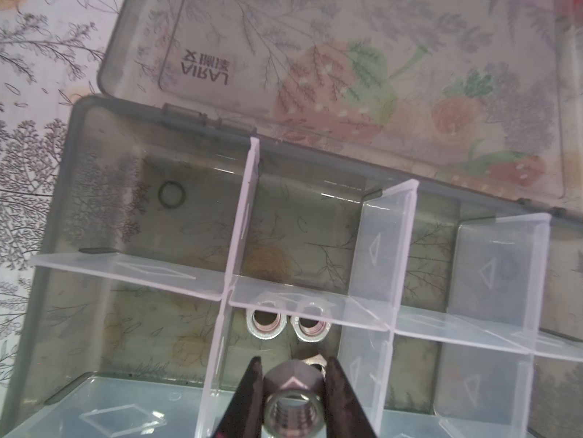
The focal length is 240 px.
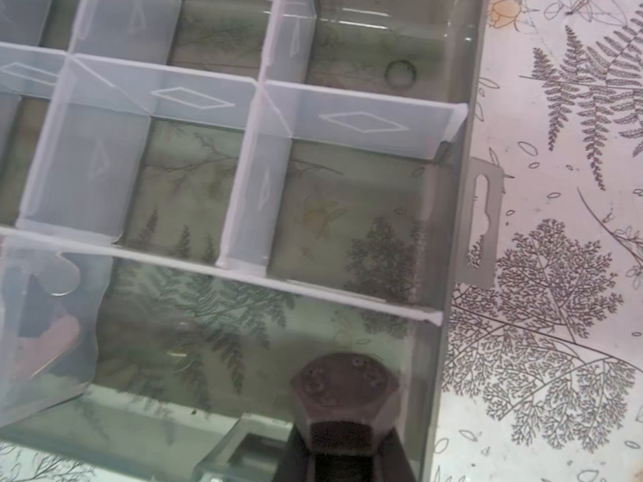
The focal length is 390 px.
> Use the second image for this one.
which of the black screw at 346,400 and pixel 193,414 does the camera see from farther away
Pixel 193,414.
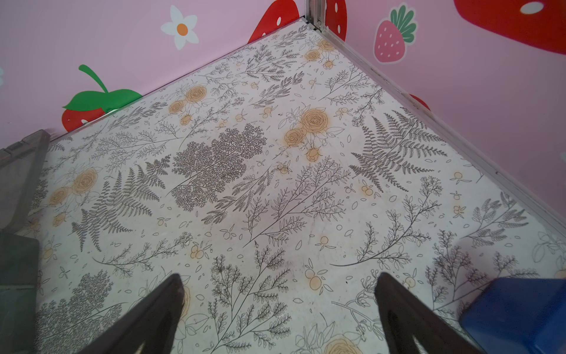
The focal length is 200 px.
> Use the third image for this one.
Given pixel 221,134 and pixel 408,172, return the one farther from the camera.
Pixel 221,134.
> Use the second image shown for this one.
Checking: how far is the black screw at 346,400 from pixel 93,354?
0.148 meters.
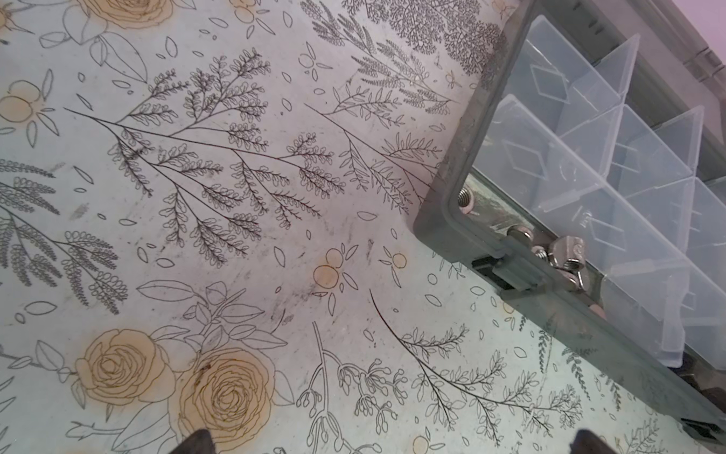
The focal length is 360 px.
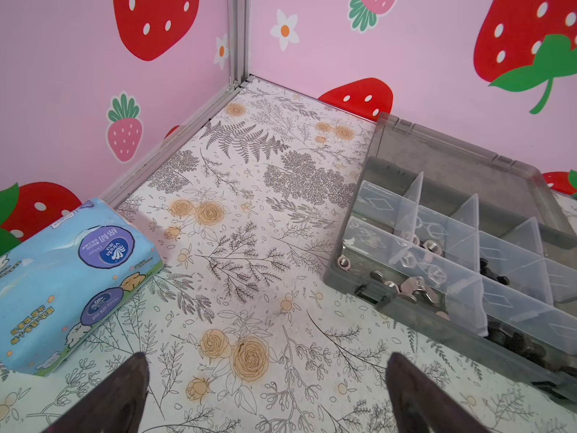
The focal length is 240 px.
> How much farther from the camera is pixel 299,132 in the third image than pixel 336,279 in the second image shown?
0.112 meters.
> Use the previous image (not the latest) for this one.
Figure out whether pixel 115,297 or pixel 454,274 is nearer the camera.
Pixel 115,297.
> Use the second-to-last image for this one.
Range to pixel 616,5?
0.349 meters.
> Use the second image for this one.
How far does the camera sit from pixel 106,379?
0.191 meters.
